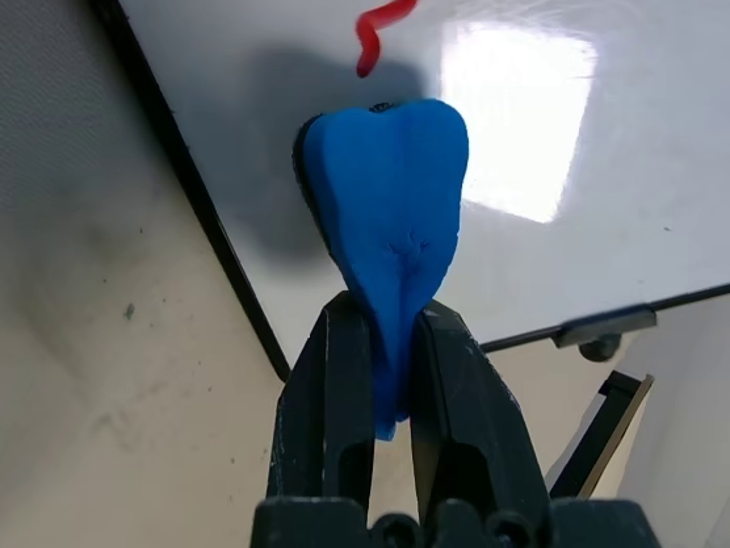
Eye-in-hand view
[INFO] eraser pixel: <389, 209>
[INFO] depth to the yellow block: Not found.
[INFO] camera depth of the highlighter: Not found.
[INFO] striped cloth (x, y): No striped cloth visible.
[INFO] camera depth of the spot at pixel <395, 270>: 106 millimeters.
